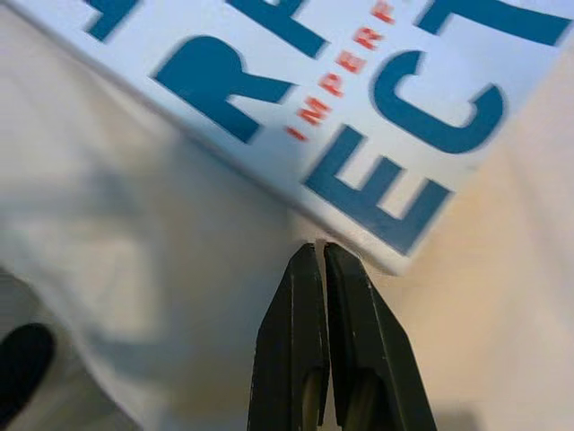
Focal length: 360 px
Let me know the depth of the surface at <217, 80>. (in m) The surface at <217, 80> sits about 0.10 m away.
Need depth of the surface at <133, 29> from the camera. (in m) I'd say 0.10 m.
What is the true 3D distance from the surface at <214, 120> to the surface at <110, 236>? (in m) Just about 0.04 m.
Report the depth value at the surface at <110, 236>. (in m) About 0.10 m.
